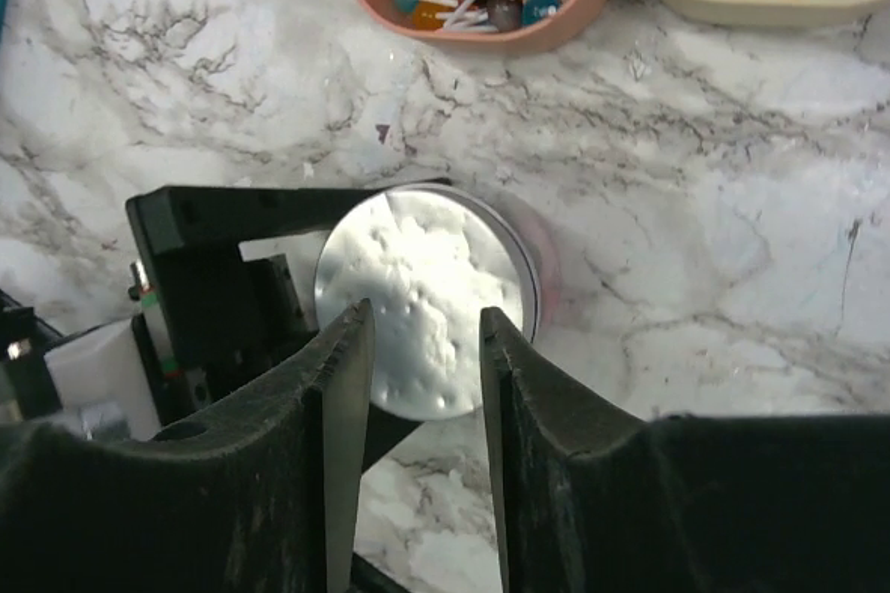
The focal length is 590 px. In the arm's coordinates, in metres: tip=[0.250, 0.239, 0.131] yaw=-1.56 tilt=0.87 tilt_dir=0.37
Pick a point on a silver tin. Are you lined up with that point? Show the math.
Silver tin: at (420, 249)
Going straight down, the gripper lands at: (487, 295)
Offset right in the image ≈ -0.024 m
Offset up in the image ≈ 0.015 m
Image right, in the arm's axes = (cos(yaw), sin(yaw)) = (cos(-1.56), sin(-1.56)) = (0.011, -1.000)
Image up, in the arm's axes = (-sin(yaw), cos(yaw)) = (1.000, 0.011)
Move = offset right * image right + offset up * image up = -0.024 * (0.011, -1.000) + 0.015 * (1.000, 0.011) = (0.015, 0.024) m
Goal = tip + move = (0.250, 0.239) + (0.015, 0.024) = (0.265, 0.263) m
Distance to move = sqrt(0.015^2 + 0.024^2) = 0.028 m
Lined up (within 0.02 m)? 0.028 >= 0.02, so no
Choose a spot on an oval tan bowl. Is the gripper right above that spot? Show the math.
Oval tan bowl: at (719, 8)
Going straight down, the gripper lands at: (487, 295)
Offset right in the image ≈ 0.069 m
Offset up in the image ≈ 0.091 m
Image right, in the arm's axes = (cos(yaw), sin(yaw)) = (cos(-1.56), sin(-1.56)) = (0.011, -1.000)
Image up, in the arm's axes = (-sin(yaw), cos(yaw)) = (1.000, 0.011)
Move = offset right * image right + offset up * image up = 0.069 * (0.011, -1.000) + 0.091 * (1.000, 0.011) = (0.092, -0.068) m
Goal = tip + move = (0.250, 0.239) + (0.092, -0.068) = (0.342, 0.171) m
Distance to move = sqrt(0.092^2 + (-0.068)^2) = 0.114 m
Lined up (within 0.02 m)? 0.114 >= 0.02, so no
